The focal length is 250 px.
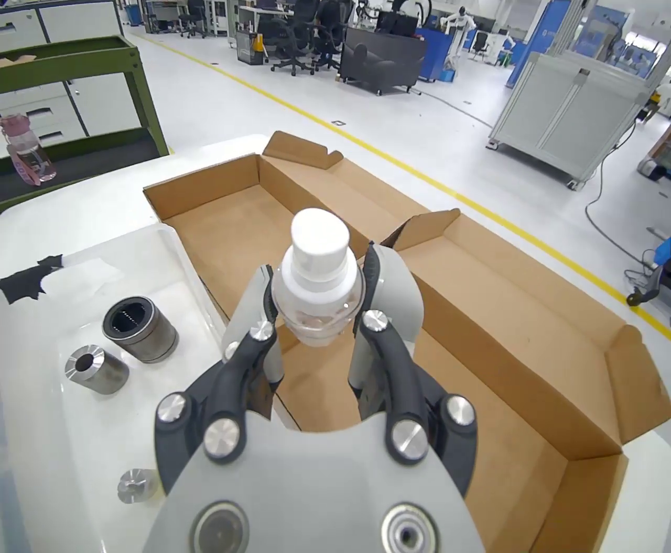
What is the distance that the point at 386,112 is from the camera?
101.82 inches

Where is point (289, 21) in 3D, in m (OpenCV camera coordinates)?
(-0.460, -3.194, 3.129)

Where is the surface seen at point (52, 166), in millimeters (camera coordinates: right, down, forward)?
(-963, -350, 828)

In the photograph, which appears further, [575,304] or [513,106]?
[513,106]

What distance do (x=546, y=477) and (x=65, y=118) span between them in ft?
7.332

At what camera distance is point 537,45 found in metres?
3.392

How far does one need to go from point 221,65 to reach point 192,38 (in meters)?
1.944

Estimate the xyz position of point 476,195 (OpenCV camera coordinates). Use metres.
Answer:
(1.052, -0.485, 1.695)

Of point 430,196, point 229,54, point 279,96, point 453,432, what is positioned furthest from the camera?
point 229,54

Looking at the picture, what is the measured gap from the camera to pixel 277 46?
331.6cm

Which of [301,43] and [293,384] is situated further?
[301,43]

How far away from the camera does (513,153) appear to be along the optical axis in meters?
2.244

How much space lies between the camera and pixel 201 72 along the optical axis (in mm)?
2934

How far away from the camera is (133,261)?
304mm

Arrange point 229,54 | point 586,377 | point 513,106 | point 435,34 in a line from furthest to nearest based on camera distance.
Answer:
1. point 229,54
2. point 435,34
3. point 513,106
4. point 586,377

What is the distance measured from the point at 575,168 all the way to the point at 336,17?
11.253 ft

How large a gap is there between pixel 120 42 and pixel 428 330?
1112mm

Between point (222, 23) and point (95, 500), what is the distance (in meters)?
6.076

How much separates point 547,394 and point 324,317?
11.80 inches

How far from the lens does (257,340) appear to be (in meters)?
0.085

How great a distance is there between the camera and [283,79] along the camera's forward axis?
303.3 cm

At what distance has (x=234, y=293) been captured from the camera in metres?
0.356

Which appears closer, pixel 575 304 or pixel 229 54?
pixel 575 304
